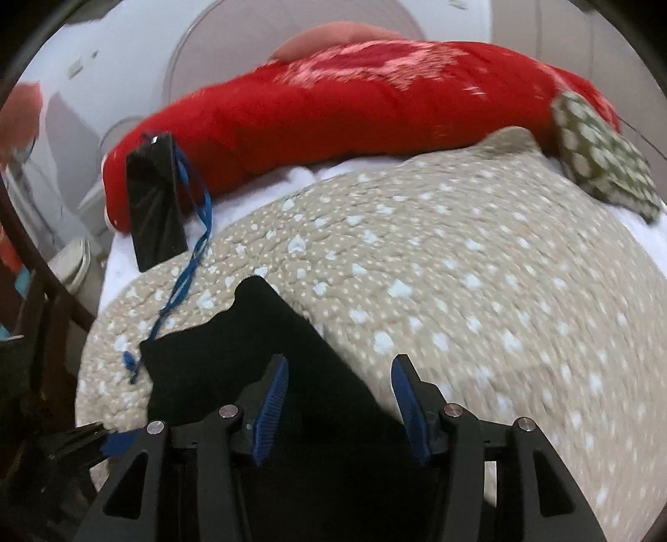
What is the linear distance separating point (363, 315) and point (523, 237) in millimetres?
192

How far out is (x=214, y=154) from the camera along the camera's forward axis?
24.2cm

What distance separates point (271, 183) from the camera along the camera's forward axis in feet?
1.004

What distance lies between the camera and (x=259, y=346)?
0.146m

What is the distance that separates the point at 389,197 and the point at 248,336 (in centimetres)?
19.5

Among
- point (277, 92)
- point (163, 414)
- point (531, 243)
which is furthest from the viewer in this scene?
point (277, 92)

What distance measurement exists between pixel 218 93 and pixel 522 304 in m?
0.436

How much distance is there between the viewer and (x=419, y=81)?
25.5 cm

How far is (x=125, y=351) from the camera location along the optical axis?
16.5 centimetres

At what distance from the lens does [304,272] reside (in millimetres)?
202

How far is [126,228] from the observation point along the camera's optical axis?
0.261 metres

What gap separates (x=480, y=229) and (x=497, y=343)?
4.81 inches

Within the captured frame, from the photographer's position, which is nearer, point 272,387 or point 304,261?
point 272,387

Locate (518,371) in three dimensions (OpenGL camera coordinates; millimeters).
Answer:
(125, -52, -138)

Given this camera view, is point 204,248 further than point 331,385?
Yes

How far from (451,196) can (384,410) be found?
23.5cm

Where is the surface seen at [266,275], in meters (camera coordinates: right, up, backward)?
(-0.057, 0.017, -0.209)

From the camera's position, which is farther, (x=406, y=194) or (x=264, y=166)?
(x=264, y=166)

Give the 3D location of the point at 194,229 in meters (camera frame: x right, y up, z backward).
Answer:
(-0.163, 0.078, -0.262)

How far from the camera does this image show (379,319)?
0.172m

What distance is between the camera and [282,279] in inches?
8.00

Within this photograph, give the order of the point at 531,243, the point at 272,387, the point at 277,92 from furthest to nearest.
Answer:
1. the point at 277,92
2. the point at 531,243
3. the point at 272,387

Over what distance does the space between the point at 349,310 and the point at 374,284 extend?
0.094 ft
